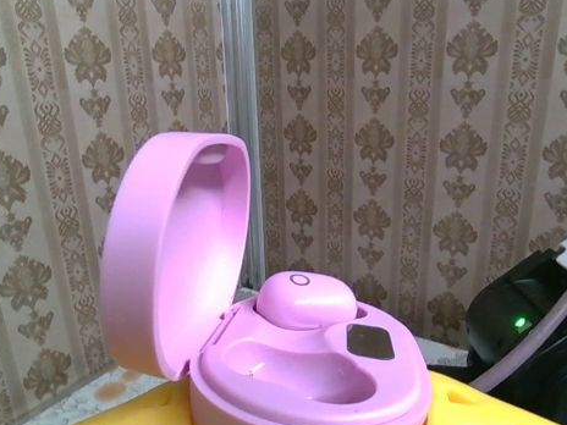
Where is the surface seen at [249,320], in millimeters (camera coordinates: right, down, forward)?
(-7, 21, 93)

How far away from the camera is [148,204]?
0.203 feet

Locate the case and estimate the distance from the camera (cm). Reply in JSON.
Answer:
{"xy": [307, 423], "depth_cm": 6.0}

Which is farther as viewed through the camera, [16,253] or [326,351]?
[16,253]

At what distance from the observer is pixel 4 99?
0.56 m

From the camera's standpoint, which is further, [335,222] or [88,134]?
[335,222]

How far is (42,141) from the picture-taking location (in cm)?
60.7

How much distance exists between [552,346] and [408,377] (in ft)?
0.57

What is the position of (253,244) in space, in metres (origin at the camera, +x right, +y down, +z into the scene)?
(-0.059, 0.065, 0.956)

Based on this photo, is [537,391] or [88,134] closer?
[537,391]

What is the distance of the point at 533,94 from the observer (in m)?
0.62

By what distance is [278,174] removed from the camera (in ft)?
2.94

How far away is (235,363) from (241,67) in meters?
0.82

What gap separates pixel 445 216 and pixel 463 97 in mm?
181

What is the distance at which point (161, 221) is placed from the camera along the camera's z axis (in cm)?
6.1

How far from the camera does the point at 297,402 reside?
0.208 feet

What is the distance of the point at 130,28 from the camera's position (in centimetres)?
68.8

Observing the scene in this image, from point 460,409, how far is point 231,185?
0.06 m
